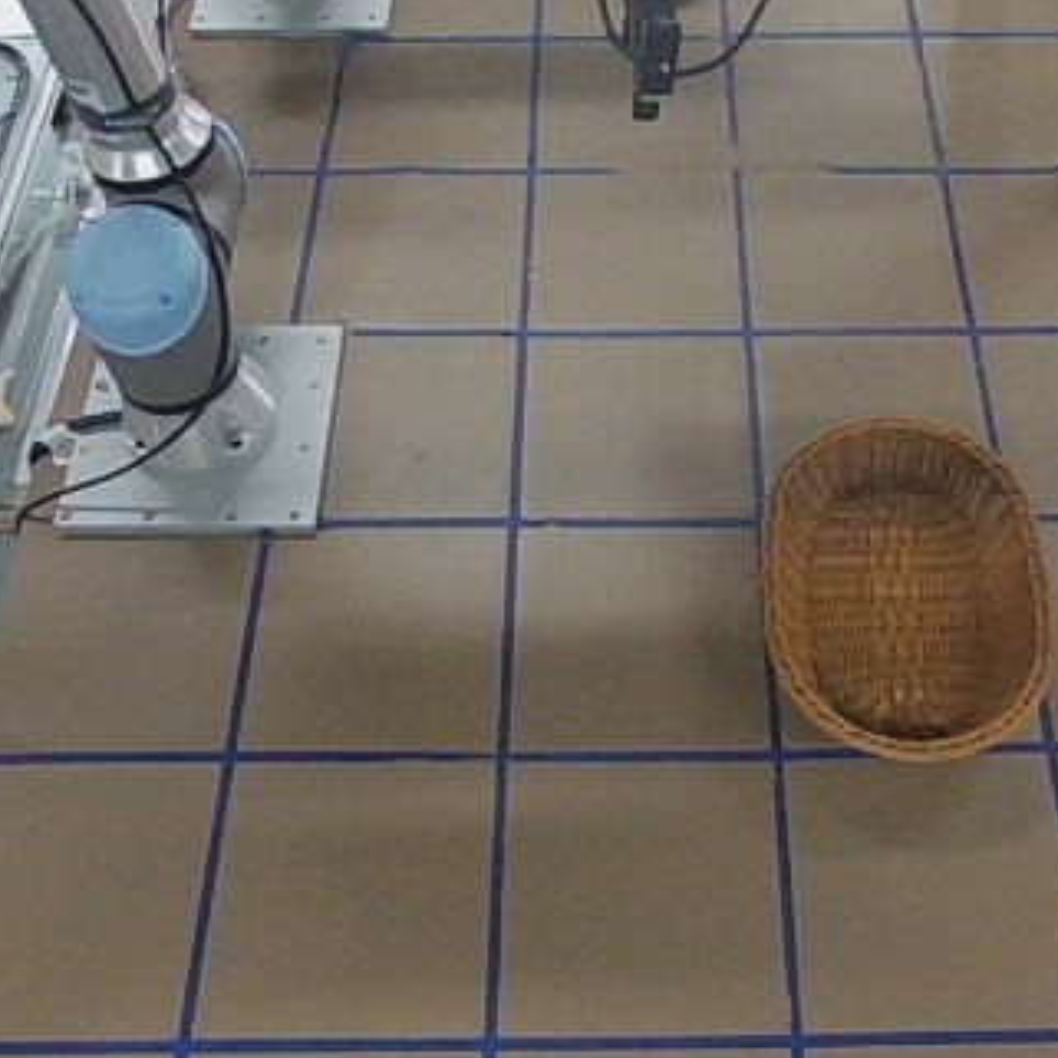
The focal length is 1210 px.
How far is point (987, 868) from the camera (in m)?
1.012
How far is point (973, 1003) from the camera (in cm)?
95.7
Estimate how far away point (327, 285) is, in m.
1.336
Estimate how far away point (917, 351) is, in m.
1.287
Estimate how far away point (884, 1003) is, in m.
0.957
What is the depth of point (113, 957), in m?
0.980
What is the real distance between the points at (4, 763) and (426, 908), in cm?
40.0
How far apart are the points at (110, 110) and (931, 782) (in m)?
0.900
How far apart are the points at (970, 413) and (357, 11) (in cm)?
94.6
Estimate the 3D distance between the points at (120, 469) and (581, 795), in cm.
56.4
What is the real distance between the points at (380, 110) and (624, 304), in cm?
43.1
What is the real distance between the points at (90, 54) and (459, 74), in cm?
62.0
